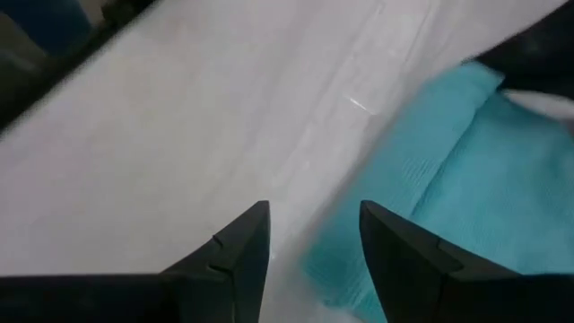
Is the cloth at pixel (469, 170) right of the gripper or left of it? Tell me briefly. Horizontally, the cloth at pixel (469, 170) is offset from the gripper to the right.
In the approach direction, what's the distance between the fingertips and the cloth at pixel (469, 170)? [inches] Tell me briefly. The approach depth from the fingertips to the cloth at pixel (469, 170) is about 3.5 inches.
